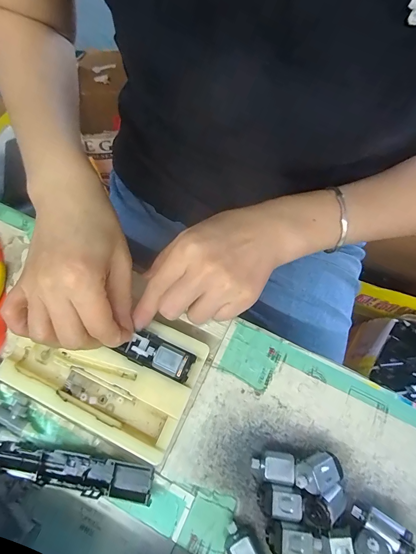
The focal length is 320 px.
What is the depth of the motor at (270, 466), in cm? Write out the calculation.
Endpoints: (251, 468), (295, 468)
Real size ≈ 3.1 cm
Size in the image = 295 - 251 = 44 px
Depth = focal length · real size / size in the image = 320 · 3.1 / 44 = 22.5 cm
